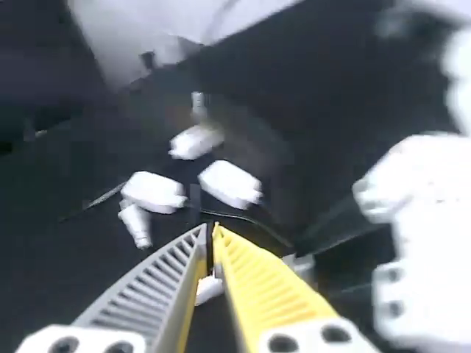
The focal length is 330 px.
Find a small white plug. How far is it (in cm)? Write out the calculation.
Pixel: (133, 216)
Edge pixels: (127, 228), (148, 216)
Span in pixels = sqrt((148 - 127)**2 + (228 - 216)**2) = 24 px
True span ~ 2.2 cm
Depth = focal length * true span / span in pixels = 330 * 2.2 / 24 = 30.3 cm
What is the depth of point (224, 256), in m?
0.107
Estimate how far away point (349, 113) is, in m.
0.366
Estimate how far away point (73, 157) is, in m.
0.400
